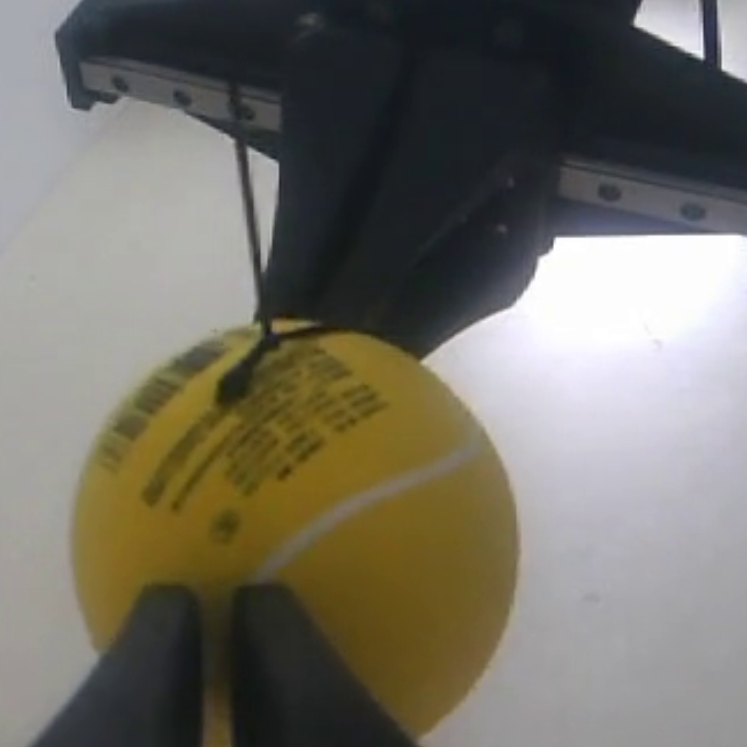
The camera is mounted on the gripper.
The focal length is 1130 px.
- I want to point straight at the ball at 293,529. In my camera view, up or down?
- Up
